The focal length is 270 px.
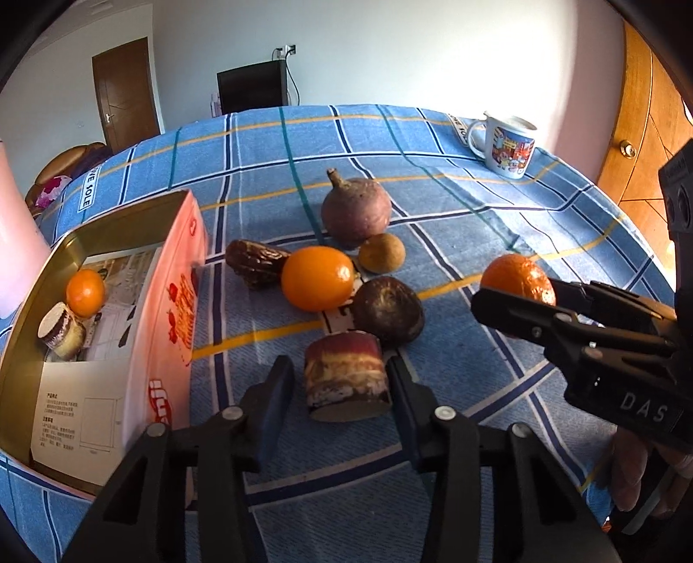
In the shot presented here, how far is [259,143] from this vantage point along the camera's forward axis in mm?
291

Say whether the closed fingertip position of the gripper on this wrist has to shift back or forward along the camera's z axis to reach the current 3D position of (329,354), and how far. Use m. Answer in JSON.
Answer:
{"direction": "back", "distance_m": 0.033}

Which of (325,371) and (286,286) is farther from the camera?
(286,286)

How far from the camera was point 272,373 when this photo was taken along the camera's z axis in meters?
0.100

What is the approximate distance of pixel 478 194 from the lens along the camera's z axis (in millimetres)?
257

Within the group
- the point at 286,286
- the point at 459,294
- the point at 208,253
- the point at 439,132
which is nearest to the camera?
the point at 286,286

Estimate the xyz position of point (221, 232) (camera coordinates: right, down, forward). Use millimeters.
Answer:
(-96, -52, 197)

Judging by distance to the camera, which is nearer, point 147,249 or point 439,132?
point 147,249

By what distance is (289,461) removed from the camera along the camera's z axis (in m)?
0.094

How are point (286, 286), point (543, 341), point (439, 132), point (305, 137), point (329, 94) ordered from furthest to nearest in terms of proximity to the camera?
point (329, 94)
point (439, 132)
point (305, 137)
point (286, 286)
point (543, 341)

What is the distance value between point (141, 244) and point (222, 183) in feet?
0.394

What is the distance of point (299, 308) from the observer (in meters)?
0.139

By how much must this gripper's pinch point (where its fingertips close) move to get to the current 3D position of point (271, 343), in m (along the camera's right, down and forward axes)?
(-0.035, -0.010, 0.003)

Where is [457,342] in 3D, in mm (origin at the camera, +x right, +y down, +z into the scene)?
(66, 26, 137)

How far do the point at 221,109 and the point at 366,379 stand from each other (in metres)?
2.258

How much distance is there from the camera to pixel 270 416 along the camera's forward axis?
0.077 meters

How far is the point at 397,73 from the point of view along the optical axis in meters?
0.888

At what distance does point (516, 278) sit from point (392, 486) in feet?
0.355

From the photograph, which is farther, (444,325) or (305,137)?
(305,137)

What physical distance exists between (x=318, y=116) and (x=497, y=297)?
348mm

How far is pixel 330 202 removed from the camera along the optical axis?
0.167 metres

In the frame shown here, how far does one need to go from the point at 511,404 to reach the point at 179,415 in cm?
16.4

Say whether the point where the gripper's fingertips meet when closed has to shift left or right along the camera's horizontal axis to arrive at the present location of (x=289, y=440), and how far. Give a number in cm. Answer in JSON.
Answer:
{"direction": "left", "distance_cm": 2.1}

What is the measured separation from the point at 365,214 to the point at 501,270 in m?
0.088

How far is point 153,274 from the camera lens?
100mm

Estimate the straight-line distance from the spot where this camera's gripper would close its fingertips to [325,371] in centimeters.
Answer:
3.8

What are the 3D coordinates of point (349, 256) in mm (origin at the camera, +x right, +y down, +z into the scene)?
(7, -28, 180)
